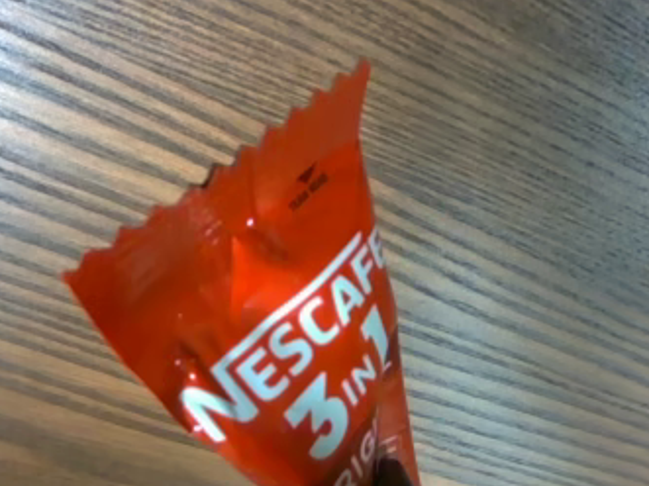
the point at [246, 326] or the point at [412, 30] in front: The point at [246, 326].
farther from viewpoint the point at [306, 316] vs the point at [393, 49]: The point at [393, 49].
straight-line distance the point at [206, 302] to the point at [306, 316]: 11 mm.
the point at [246, 326] ↔ the point at [471, 196] distance: 92 mm.
the point at [206, 302] depth estimate: 63 mm.
